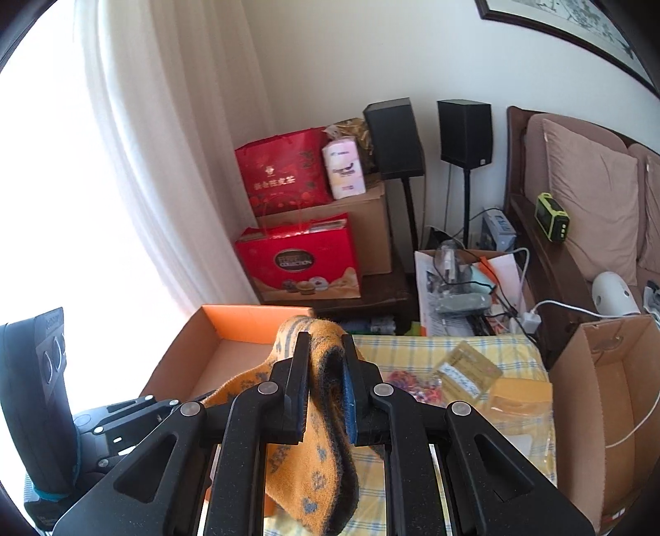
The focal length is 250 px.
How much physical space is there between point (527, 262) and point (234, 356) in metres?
0.822

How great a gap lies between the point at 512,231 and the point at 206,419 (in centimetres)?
96.6

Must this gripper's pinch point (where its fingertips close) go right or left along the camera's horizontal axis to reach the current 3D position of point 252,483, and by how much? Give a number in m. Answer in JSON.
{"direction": "left", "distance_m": 0.017}

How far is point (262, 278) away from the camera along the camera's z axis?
0.764 metres

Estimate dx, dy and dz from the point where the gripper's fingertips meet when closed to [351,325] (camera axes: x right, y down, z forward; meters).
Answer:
(0.091, 0.132, 0.689)

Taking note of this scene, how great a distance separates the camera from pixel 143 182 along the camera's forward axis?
38.3cm

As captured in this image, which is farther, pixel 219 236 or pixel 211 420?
pixel 219 236

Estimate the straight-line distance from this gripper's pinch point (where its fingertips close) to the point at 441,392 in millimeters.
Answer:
269

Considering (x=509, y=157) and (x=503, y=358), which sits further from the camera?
(x=509, y=157)

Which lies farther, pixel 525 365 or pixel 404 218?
pixel 404 218

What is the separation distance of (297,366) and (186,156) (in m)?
0.523

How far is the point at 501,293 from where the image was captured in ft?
1.969

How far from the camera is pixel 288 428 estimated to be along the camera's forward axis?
66 millimetres

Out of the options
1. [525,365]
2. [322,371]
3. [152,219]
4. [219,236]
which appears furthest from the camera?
[219,236]

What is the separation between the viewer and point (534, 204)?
2.154ft

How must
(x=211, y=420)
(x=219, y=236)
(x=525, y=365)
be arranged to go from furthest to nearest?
1. (x=219, y=236)
2. (x=525, y=365)
3. (x=211, y=420)

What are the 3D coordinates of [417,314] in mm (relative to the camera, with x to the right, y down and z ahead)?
(288, 126, 733)

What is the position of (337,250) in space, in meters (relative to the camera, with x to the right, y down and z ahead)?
(0.037, -0.060, 0.657)

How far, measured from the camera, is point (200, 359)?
0.432 meters

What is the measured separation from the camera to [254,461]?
0.048m

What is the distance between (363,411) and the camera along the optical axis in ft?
0.237

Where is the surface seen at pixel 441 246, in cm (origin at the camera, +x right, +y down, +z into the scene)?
(36.0, -8.3, 71.0)

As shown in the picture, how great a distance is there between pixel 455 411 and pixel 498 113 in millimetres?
1082

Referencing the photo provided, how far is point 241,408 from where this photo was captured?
0.218ft

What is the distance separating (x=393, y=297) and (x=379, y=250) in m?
0.149

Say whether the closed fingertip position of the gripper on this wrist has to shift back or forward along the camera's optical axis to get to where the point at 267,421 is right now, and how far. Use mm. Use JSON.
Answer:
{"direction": "back", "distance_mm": 62}

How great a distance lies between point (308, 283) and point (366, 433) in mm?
687
